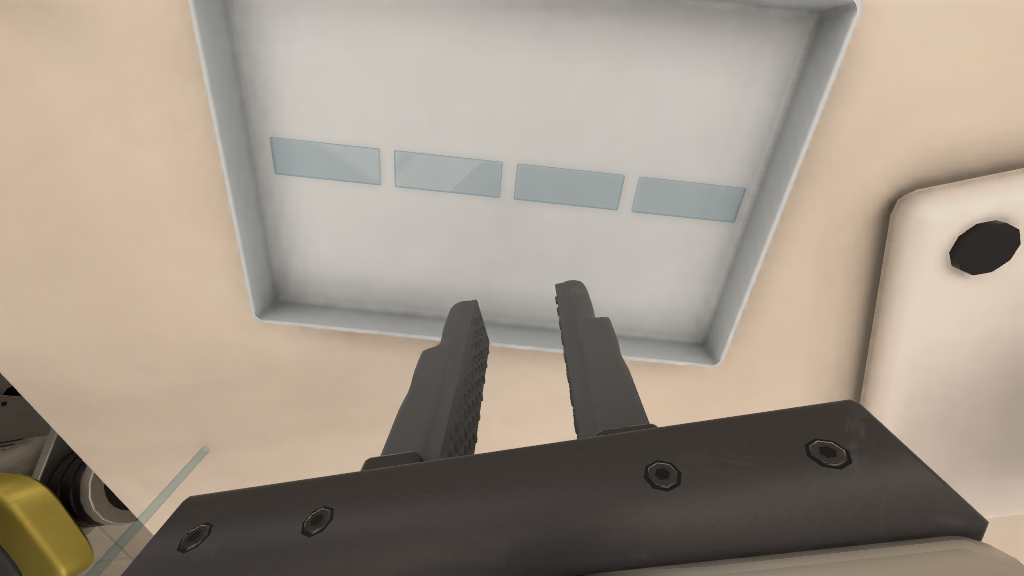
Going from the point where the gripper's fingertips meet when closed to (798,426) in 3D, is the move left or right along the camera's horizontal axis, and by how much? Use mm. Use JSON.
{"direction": "right", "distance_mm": 36}

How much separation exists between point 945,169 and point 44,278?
0.691 metres

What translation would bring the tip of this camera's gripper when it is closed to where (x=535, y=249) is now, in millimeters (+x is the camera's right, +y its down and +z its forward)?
(14, -39, 156)

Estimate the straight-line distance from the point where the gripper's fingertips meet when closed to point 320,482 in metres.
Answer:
0.095

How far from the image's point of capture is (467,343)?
4.88 inches

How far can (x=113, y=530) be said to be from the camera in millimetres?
1750

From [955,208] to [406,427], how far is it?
14.04 inches

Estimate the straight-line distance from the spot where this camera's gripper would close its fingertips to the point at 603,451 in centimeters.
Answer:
9.4

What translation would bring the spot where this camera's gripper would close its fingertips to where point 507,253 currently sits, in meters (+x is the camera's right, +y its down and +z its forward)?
(-0.007, -0.036, 0.158)

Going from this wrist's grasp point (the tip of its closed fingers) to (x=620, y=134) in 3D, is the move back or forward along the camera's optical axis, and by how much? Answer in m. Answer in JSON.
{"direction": "forward", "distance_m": 0.119}

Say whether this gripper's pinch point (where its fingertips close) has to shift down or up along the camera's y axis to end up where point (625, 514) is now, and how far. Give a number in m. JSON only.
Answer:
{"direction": "down", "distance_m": 0.019}

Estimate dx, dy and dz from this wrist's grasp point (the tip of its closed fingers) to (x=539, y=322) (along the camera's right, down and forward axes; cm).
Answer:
(1.9, 1.9, 18.3)

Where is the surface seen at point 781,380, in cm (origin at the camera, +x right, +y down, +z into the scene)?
(23.8, 8.2, 35.8)

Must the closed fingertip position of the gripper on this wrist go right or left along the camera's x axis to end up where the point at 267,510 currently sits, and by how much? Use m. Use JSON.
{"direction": "left", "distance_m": 0.042}

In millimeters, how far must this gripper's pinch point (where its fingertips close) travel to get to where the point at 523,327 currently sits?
182

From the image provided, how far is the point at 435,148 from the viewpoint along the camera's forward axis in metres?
0.279

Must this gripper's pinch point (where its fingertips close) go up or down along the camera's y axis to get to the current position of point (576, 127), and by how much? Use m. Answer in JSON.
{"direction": "up", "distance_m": 0.117}

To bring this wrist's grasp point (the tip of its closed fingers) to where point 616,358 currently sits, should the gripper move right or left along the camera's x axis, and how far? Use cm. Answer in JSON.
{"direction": "right", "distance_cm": 2.2}

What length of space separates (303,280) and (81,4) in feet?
0.691

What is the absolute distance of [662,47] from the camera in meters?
0.249
